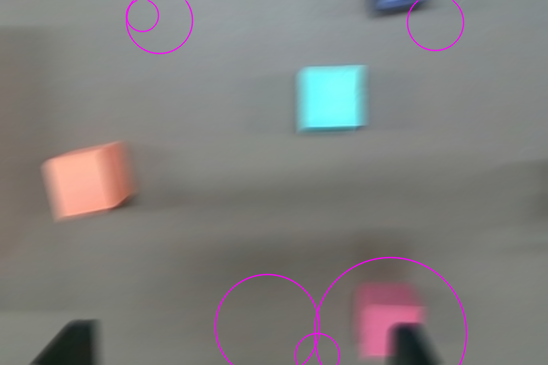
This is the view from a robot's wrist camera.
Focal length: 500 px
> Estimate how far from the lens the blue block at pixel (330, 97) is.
0.497 metres
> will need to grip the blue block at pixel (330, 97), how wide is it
0.061 metres
